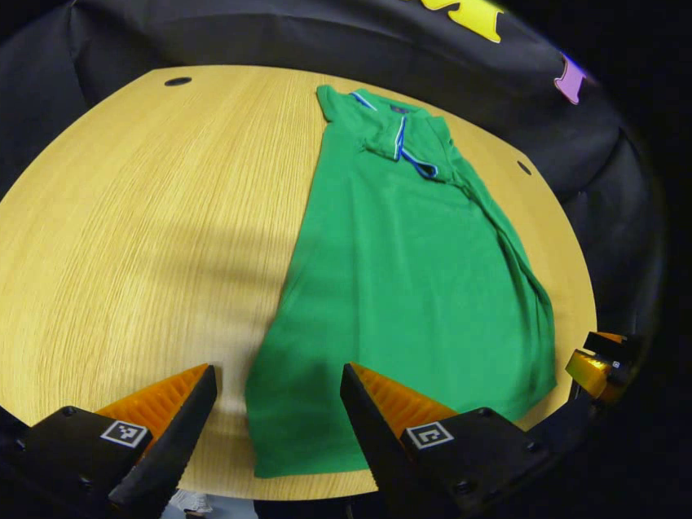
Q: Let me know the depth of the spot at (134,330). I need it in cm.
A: 12.6 centimetres, roughly.
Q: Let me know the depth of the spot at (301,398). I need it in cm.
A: 14.1 centimetres, roughly.
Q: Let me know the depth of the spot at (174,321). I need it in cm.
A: 14.1 centimetres, roughly.
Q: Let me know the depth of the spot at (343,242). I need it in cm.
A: 21.0 centimetres, roughly.
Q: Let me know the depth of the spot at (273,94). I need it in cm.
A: 33.4 centimetres, roughly.
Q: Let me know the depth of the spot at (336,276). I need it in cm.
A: 19.3 centimetres, roughly.
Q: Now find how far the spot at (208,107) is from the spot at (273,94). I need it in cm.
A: 11.4 centimetres
